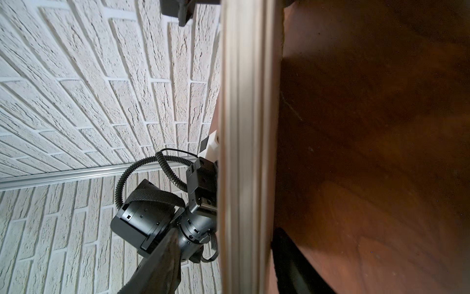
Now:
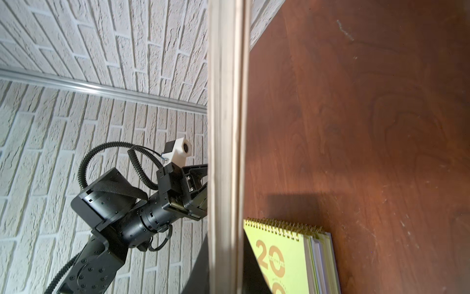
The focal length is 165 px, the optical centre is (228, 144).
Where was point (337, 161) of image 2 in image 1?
out of view
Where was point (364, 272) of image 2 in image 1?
out of view
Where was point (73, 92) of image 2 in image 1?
[63, 184]
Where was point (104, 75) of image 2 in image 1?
[87, 160]
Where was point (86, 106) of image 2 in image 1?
[76, 194]
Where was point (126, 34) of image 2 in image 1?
[87, 125]
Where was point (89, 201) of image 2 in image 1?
moved
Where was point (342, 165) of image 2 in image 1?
out of view
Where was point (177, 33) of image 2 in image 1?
[135, 110]
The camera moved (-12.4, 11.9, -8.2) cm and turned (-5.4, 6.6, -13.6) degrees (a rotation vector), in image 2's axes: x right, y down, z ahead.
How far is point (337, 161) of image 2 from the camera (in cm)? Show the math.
Match in image 1: out of view, so can't triangulate
Depth by eye ≈ 23.8 cm
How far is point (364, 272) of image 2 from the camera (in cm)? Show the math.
Match in image 1: out of view, so can't triangulate
Depth by eye ≈ 19.7 cm
